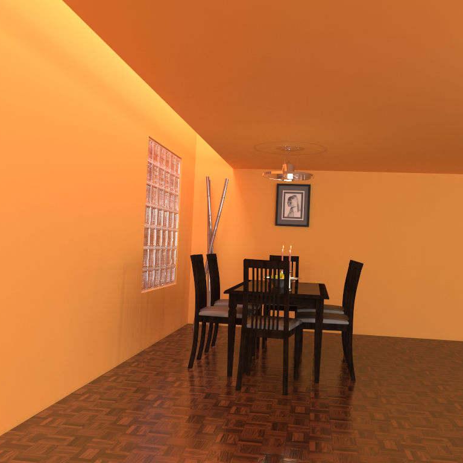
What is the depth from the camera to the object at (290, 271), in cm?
383.4
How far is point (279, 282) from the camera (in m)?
4.064
